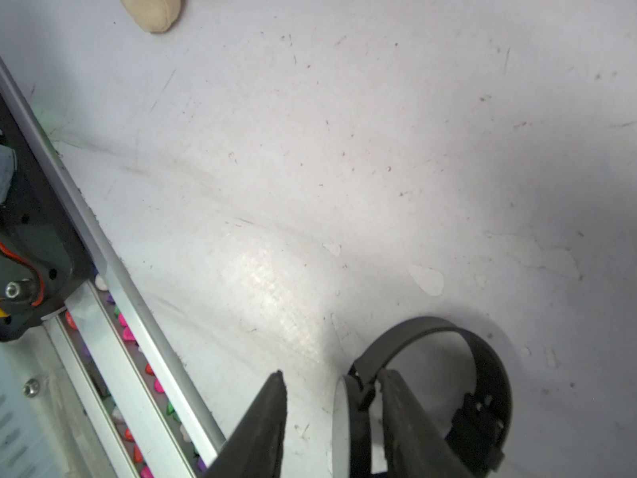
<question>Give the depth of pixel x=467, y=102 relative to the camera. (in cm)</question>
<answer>12.4 cm</answer>
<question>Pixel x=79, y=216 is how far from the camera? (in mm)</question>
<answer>173 mm</answer>
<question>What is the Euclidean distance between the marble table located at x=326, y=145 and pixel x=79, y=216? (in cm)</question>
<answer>15.9 cm</answer>
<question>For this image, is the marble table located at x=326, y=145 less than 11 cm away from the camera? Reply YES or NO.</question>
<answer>NO</answer>
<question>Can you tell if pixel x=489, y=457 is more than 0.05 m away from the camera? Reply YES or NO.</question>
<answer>YES</answer>
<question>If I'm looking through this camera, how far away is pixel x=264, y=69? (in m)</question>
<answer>0.151 m</answer>
